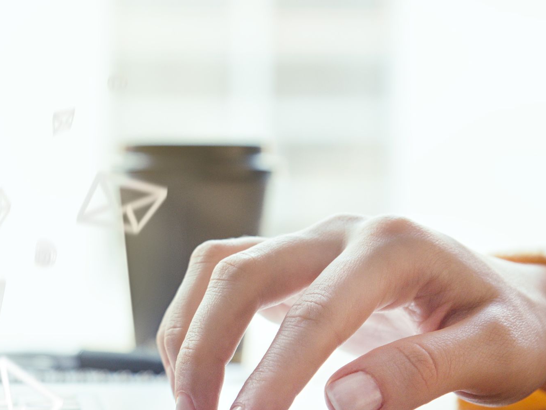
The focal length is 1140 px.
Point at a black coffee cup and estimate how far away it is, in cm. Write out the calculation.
Pixel: (188, 216)
Edge pixels: (135, 340), (231, 145)
Size in the image = √((231 - 135)² + (340 - 145)²) = 217 px
Actual size ≈ 11.2 cm
Depth = focal length · actual size / size in the image = 1140 · 11.2 / 217 = 58.8 cm
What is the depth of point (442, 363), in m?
0.399
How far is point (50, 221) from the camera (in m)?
0.642
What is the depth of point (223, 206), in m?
0.581
